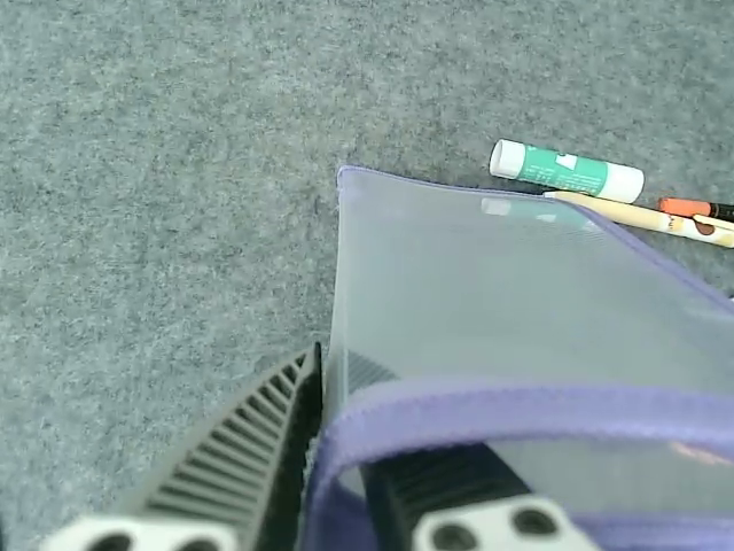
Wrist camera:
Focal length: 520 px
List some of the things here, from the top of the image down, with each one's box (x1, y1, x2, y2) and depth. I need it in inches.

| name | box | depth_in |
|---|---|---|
| green white glue stick | [490, 140, 645, 203] | 11.0 |
| beige pen | [544, 192, 734, 248] | 11.5 |
| orange black marker | [658, 197, 734, 223] | 11.7 |

